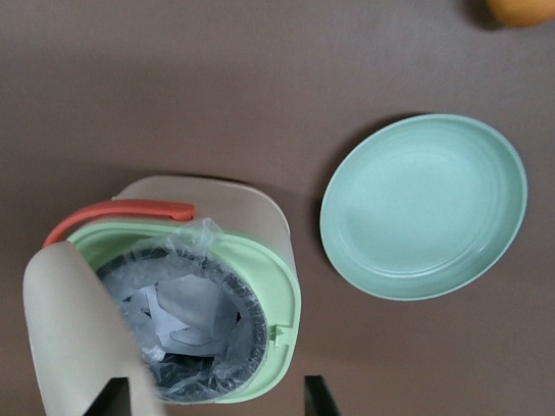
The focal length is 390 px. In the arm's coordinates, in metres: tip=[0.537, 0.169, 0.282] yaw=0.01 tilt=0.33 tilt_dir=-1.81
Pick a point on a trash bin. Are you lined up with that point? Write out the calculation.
Trash bin: pixel (186, 321)
Where the gripper would land: (247, 240)
Error right in the image ~ -0.048 m
Error up in the image ~ -0.070 m
Image right, in the arm's axes = (cos(yaw), sin(yaw)) = (cos(0.01), sin(0.01)) = (1.000, 0.010)
Image up, in the arm's axes = (-sin(yaw), cos(yaw)) = (-0.010, 1.000)
Move = error right * image right + error up * image up = -0.048 * (1.000, 0.010) + (-0.070) * (-0.010, 1.000) = (-0.047, -0.070) m
Goal = tip + move = (0.537, 0.169) + (-0.047, -0.070) = (0.490, 0.099) m
Distance to move = sqrt((-0.047)**2 + (-0.070)**2) = 0.084 m
Lined up (within 0.02 m)? 0.084 >= 0.02, so no
